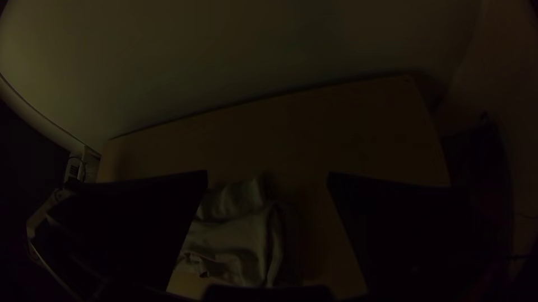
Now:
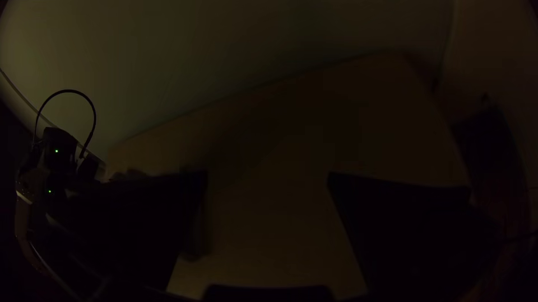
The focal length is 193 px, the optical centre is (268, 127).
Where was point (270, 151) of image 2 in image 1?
[269, 175]
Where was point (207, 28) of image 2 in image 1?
[206, 37]
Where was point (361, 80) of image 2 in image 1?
[368, 106]
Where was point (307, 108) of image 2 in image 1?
[310, 132]
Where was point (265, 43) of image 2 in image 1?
[270, 56]
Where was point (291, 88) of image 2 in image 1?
[294, 106]
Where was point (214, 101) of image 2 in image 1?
[212, 107]
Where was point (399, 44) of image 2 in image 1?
[411, 65]
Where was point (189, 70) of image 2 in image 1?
[185, 77]
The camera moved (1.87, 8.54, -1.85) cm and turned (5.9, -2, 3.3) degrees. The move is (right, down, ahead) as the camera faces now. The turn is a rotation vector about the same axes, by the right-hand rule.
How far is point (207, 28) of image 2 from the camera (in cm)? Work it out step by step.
In image 1: (206, 37)
Lens distortion: too large to triangulate
Depth ~ 37.0 cm
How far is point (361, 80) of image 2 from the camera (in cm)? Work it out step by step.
In image 1: (368, 106)
Lens distortion: too large to triangulate
Depth ~ 38.1 cm
